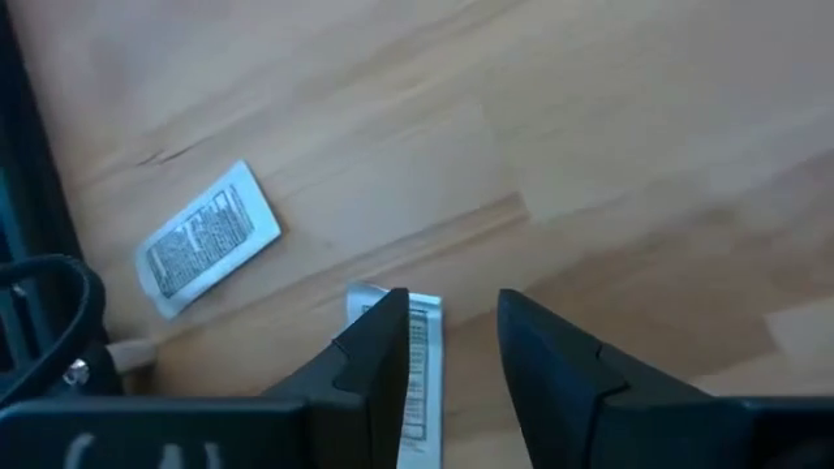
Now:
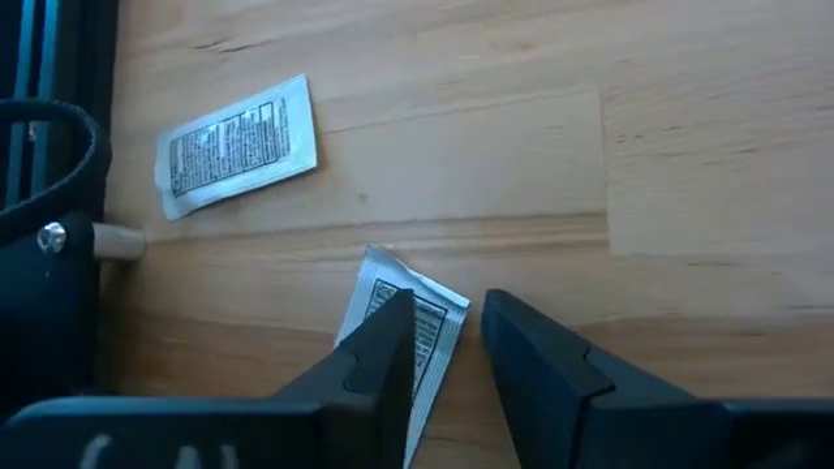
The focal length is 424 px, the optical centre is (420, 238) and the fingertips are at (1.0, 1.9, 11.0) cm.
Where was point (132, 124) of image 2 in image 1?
[102, 248]
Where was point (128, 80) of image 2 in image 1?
[84, 210]
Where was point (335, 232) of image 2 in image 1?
[315, 281]
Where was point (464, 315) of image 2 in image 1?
[440, 310]
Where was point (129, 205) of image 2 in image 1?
[126, 319]
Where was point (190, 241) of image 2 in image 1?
[193, 331]
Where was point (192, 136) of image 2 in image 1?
[163, 241]
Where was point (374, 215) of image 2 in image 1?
[343, 256]
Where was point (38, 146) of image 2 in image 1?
[31, 300]
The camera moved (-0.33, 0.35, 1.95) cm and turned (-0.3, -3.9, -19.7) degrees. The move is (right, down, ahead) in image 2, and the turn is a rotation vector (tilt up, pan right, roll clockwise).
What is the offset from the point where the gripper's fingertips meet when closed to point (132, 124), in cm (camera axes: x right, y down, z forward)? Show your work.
In image 1: (102, 248)
Lens distortion: small
Without the rotation = (102, 248) rotated by (0.3, 3.9, 19.7) degrees = (159, 147)
Parallax in x = 159 − 132 = 27 px
Pixels from centre = 159 − 420 = -261 px
Depth = (focal length × move right − pixels from centre × move ahead) / parallax = (424 × (-0.33) − (-261) × 1.95) / 27 = (-139.92 − (-508.95)) / 27 = 369.03 / 27 = 13.7 cm
Right of the camera = (x − centre x) × depth / focal length = (132 − 420) × 13.7 / 424 = -9.3 cm
Down from the camera = (y − centre y) × depth / focal length = (124 − 238) × 13.7 / 424 = -3.7 cm
From the fingertips = (right, down, depth) − fingertips = (-9.3, -3.7, 13.7) − (1.0, 1.9, 11.0) = (-10.3, -5.6, 2.7) cm
Is that point where the fingertips would close? no
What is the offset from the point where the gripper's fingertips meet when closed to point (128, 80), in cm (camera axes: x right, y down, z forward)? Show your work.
In image 1: (84, 210)
Lens distortion: small
Without the rotation = (84, 210) rotated by (0.3, 3.9, 19.7) degrees = (155, 107)
Parallax in x = 155 − 128 = 27 px
Pixels from centre = 155 − 420 = -265 px
Depth = (focal length × move right − pixels from centre × move ahead) / parallax = (424 × (-0.33) − (-265) × 1.95) / 27 = (-139.92 − (-516.75)) / 27 = 376.83 / 27 = 14.0 cm
Right of the camera ≈ -9.8 cm
Down from the camera ≈ -5.3 cm
From the fingertips = (right, down, depth) − fingertips = (-9.8, -5.3, 14.0) − (1.0, 1.9, 11.0) = (-10.8, -7.2, 3.0) cm
Is that point where the fingertips would close? no
